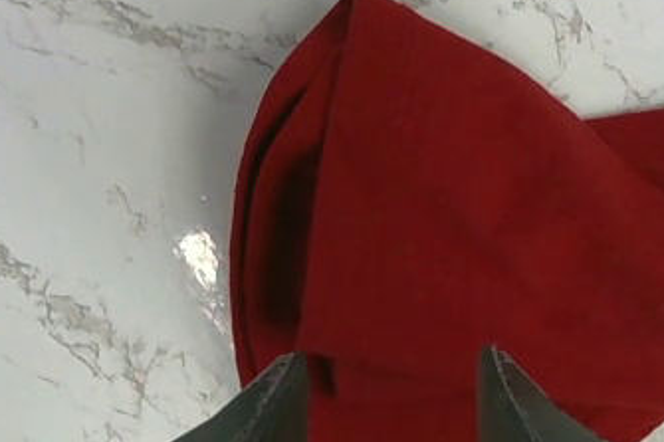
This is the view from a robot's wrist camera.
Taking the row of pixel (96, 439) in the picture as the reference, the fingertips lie above it.
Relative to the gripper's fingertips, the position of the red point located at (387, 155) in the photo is higher.
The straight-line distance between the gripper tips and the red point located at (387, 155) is 114mm.
